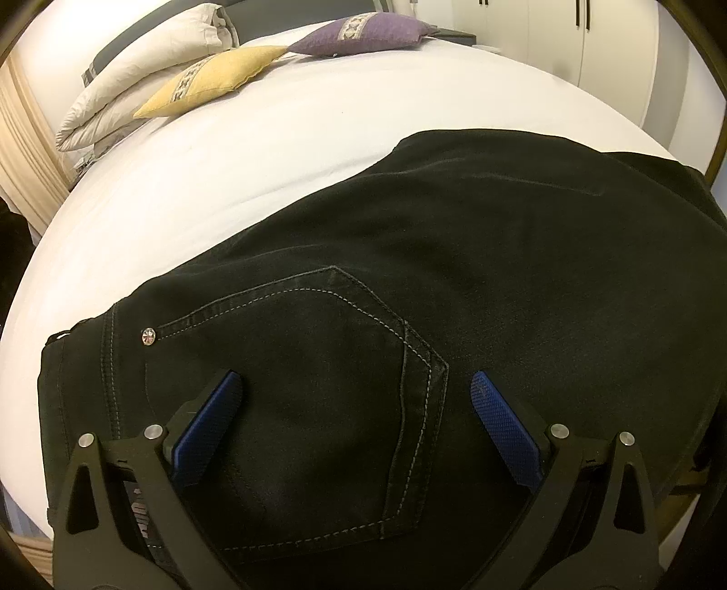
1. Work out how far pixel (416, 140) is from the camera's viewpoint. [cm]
The camera is 21.2 cm from pixel (416, 140).
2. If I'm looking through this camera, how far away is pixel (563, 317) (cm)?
12.5 cm or so.
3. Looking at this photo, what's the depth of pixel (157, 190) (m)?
0.333 m.
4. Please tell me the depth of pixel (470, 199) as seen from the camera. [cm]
Estimated at 16.7 cm.
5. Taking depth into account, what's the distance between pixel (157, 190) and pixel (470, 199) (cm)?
Roughly 42.8 cm in a straight line.
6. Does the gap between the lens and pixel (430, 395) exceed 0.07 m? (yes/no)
yes
